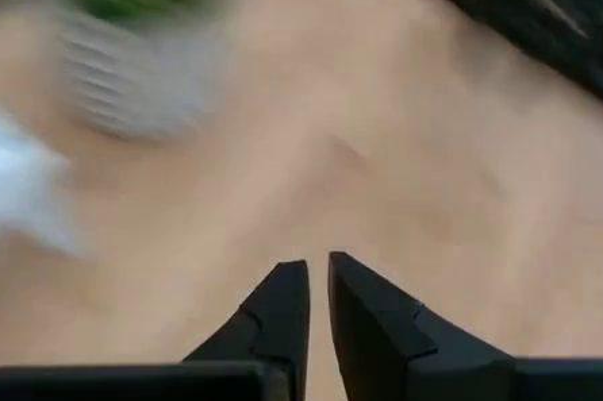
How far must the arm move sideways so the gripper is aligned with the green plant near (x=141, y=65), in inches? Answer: Left by 3.6 inches.
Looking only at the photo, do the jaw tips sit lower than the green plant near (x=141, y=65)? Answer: Yes.
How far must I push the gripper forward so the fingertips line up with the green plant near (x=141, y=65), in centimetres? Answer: 18.5 centimetres.
